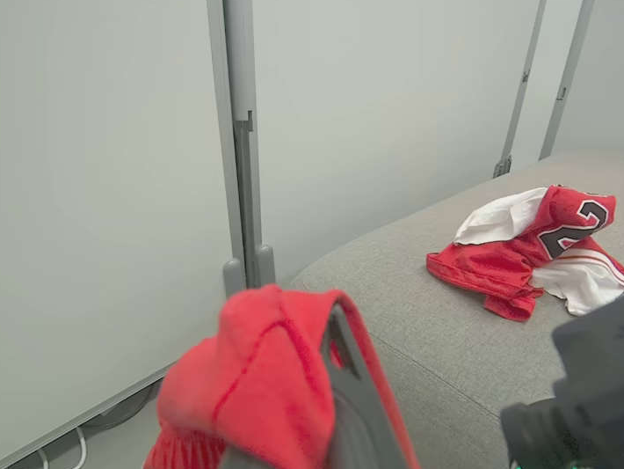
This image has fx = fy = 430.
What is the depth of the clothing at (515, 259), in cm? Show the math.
Real size ≈ 18.5 cm
Edges: (435, 275), (597, 243)
Size in pixels = √((597 − 435)² + (275 − 243)²) = 165 px
Distance = focal length × real size ÷ size in pixels = 430 × 18.5 ÷ 165 = 48.2 cm
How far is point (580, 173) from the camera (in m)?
0.87
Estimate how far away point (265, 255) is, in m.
0.85
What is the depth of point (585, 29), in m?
1.16
